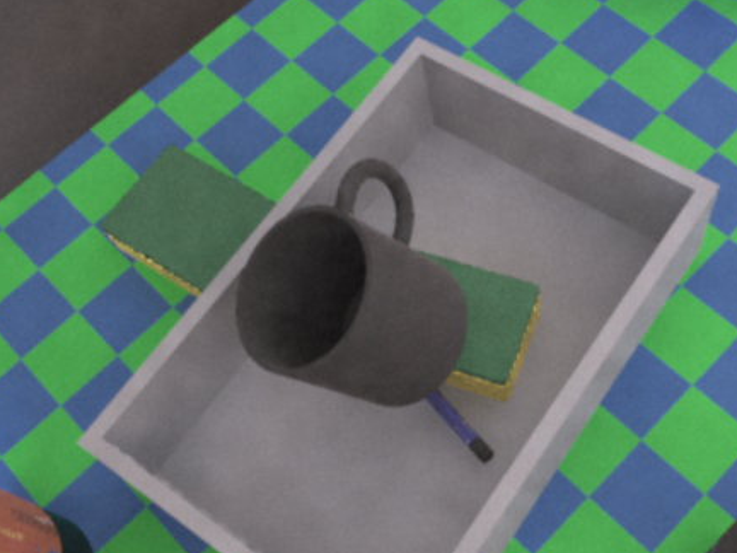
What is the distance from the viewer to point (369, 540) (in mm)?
507

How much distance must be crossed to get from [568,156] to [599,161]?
0.02 m

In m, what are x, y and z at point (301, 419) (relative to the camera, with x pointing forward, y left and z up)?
(0.546, 0.039, -0.083)

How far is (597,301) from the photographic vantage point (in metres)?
0.55

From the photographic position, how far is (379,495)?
0.52 m

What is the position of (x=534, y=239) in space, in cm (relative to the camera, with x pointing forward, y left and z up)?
(57.1, -10.3, 2.3)

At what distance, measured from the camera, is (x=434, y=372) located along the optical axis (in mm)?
467

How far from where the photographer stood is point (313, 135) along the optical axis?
25.12 inches

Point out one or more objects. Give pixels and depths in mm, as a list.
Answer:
- mug (324, 294): 509 mm
- sponge (185, 219): 590 mm

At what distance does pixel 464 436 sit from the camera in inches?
20.28

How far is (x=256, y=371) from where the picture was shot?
56.4 centimetres

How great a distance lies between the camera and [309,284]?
1.637ft
